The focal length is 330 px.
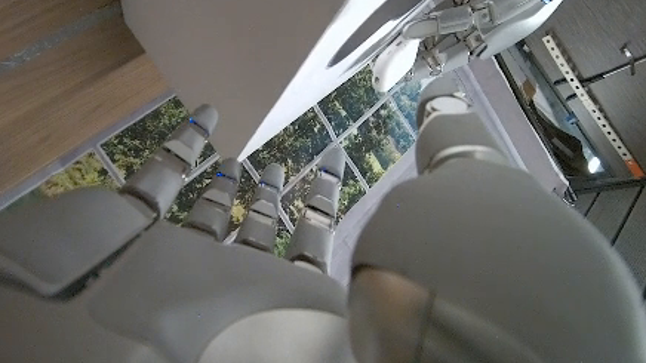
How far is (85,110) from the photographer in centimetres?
42.7

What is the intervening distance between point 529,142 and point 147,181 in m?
1.187

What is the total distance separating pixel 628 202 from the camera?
6.386 feet

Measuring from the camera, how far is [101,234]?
6.2 centimetres

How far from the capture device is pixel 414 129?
0.852 meters

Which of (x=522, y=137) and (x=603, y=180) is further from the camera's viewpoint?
(x=603, y=180)

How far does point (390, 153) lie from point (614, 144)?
1747 mm

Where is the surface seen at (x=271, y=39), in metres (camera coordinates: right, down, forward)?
(-0.032, -0.079, 0.194)

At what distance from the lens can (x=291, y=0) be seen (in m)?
0.165

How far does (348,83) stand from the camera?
770mm

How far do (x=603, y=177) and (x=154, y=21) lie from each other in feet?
8.105

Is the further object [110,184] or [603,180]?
[603,180]

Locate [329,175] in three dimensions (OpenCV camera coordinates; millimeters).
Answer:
(2, -3, 162)

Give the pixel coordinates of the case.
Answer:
[400,67]

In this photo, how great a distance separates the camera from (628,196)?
6.477 ft

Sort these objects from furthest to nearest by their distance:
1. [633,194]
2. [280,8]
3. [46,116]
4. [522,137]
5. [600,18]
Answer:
[633,194], [600,18], [522,137], [46,116], [280,8]

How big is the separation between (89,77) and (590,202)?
2.505 meters

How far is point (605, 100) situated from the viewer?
185.0 centimetres
